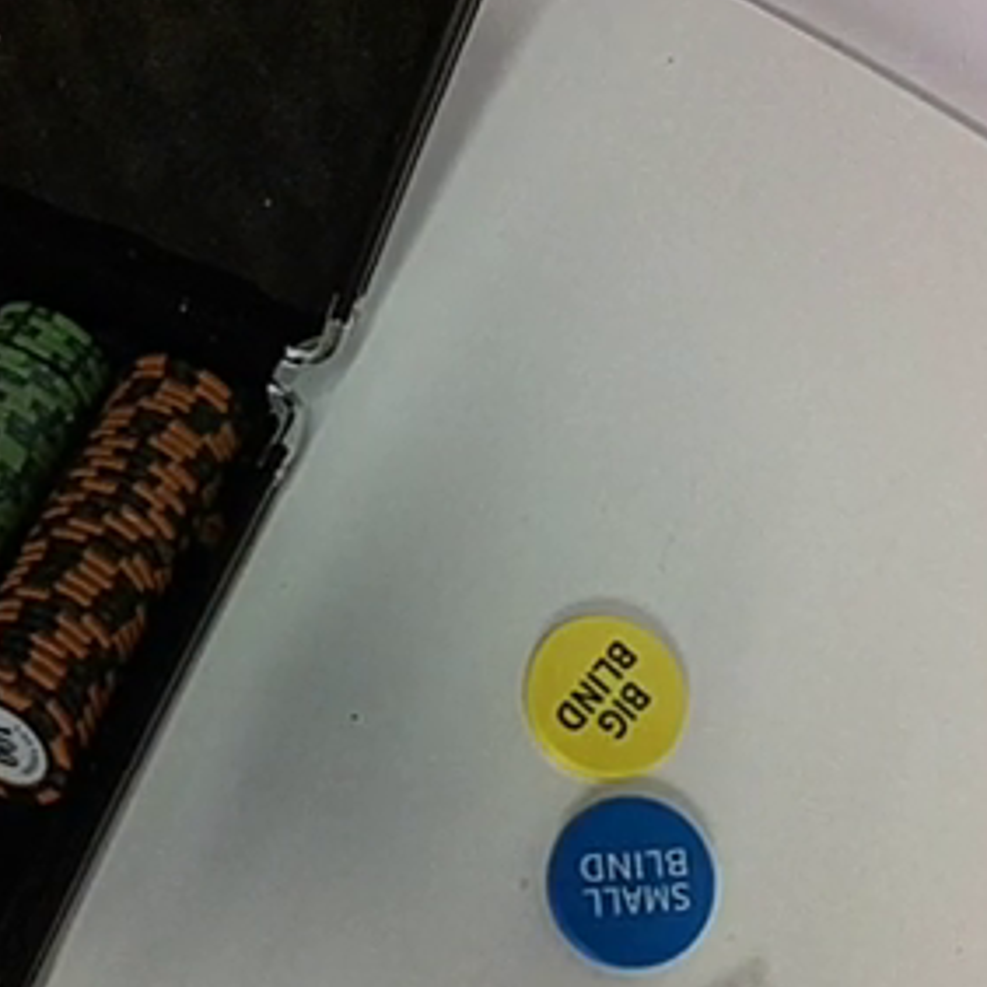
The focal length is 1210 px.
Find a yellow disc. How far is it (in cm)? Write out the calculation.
Location: (607, 694)
Edge pixels: (605, 614), (605, 782)
Span in pixels = 782 - 614 = 168 px
Actual span ≈ 5.1 cm
Distance from the camera = focal length * actual span / span in pixels = 1210 * 5.1 / 168 = 36.7 cm
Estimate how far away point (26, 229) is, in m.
0.336
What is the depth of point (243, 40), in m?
0.304
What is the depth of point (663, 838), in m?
0.335
